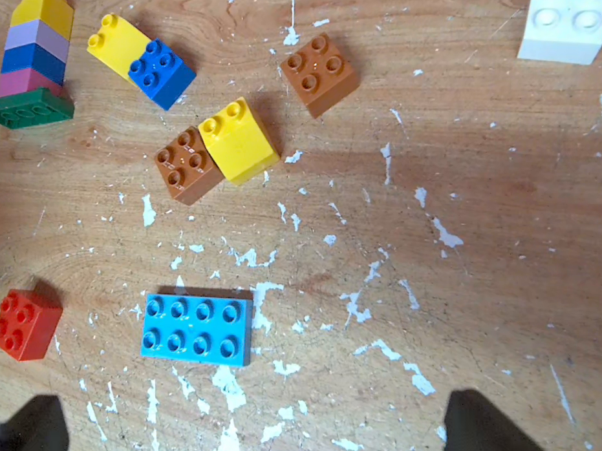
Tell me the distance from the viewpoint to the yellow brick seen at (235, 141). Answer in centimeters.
24.8 cm

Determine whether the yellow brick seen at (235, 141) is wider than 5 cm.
no

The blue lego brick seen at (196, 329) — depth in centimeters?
24.1 cm

